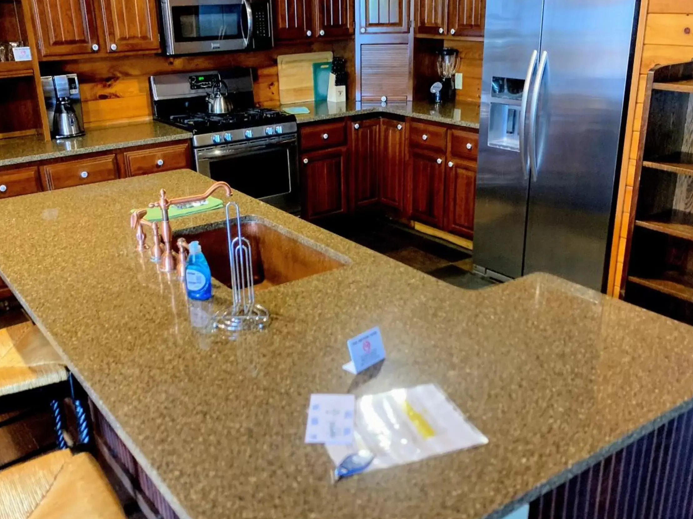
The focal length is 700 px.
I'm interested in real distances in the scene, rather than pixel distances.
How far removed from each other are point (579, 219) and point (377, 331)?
244 centimetres

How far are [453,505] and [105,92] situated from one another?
3.97 m

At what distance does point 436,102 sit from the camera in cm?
491

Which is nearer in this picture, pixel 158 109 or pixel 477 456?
pixel 477 456

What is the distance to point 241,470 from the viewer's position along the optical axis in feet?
3.77

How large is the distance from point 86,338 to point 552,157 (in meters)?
2.74

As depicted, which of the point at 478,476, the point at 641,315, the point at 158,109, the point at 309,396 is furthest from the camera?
the point at 158,109

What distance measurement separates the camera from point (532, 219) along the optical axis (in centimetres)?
387

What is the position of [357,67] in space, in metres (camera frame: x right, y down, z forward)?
(0.08, -1.36, 4.97)

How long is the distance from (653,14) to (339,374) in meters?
2.20

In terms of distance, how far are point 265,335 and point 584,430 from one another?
28.3 inches

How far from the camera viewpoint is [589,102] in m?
3.42

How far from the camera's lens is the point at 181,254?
194 centimetres

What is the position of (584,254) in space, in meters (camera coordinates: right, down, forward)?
(1.22, -0.03, 3.63)

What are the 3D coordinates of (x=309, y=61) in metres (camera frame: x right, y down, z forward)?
(-0.27, -1.47, 5.17)

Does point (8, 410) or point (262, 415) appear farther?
point (8, 410)

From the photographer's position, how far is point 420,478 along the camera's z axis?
113 cm

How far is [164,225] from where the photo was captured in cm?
200

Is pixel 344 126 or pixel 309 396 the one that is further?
pixel 344 126

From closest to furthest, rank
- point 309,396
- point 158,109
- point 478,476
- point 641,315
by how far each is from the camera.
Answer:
point 478,476, point 309,396, point 641,315, point 158,109

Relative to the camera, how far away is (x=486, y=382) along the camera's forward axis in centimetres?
141

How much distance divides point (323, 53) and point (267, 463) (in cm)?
447

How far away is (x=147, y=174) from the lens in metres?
3.71
